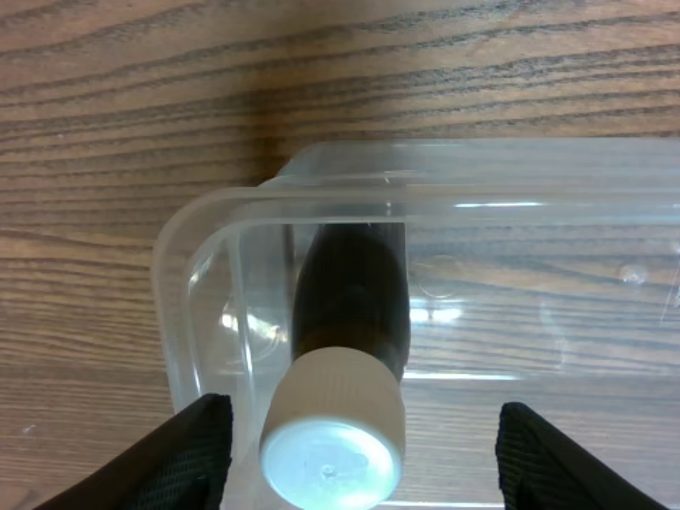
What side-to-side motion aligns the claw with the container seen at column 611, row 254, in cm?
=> 10.7 centimetres right
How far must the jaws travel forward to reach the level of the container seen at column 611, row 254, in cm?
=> ~10.6 centimetres
